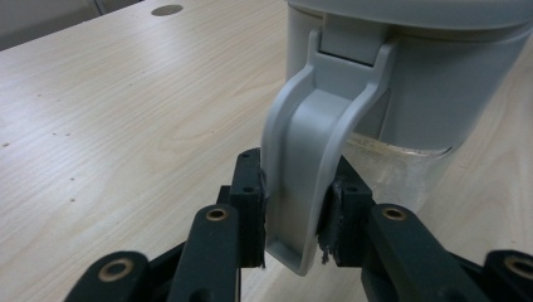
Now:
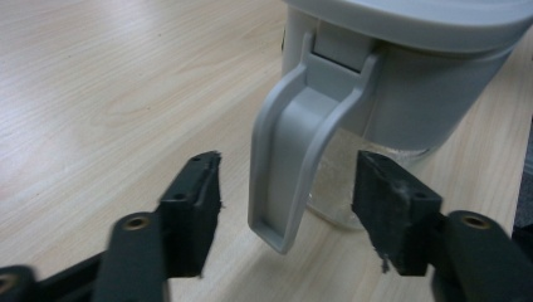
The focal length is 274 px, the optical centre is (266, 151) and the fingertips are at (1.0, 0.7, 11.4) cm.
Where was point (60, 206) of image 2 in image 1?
[141, 235]
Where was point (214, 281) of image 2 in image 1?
out of view
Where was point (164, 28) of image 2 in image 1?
[215, 52]
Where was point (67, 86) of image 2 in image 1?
[132, 113]
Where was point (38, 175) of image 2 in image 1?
[116, 203]
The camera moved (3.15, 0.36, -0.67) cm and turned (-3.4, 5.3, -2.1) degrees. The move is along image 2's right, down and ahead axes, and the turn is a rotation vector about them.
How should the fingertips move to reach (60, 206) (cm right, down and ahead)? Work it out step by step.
Same point in image 1: (141, 235)
Lens distortion: small
With the camera's turn undone = (141, 235) rotated by (3.4, -5.3, 2.1) degrees = (108, 216)
Parallax in x = 108 - 60 = 48 px
Pixels from centre = 108 - 266 = -158 px
Depth = (focal length * move right - pixels from centre * move ahead) / parallax = (274 * 3.15 - (-158) * (-0.67)) / 48 = (863.1 - 105.86) / 48 = 757.24 / 48 = 15.8 cm
Right of the camera ~ -12.0 cm
Down from the camera ~ 3.3 cm
Offset = (right, down, depth) - fingertips = (-12.0, 3.3, 15.8) - (1.0, 0.7, 11.4) = (-13.0, 2.6, 4.4) cm
If I closed now, would that point be between the fingertips? no
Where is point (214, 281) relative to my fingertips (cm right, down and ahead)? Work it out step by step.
Same point in image 1: out of view, so can't triangulate
Estimated depth ~ 13.0 cm
Right of the camera = (x - centre x) * depth / focal length = (214 - 266) * 13.0 / 274 = -2.5 cm
Down from the camera = (y - centre y) * depth / focal length = (281 - 151) * 13.0 / 274 = 6.2 cm
Offset = (right, down, depth) - fingertips = (-2.5, 6.2, 13.0) - (1.0, 0.7, 11.4) = (-3.5, 5.5, 1.6) cm
If I closed now, would that point be between the fingertips? no
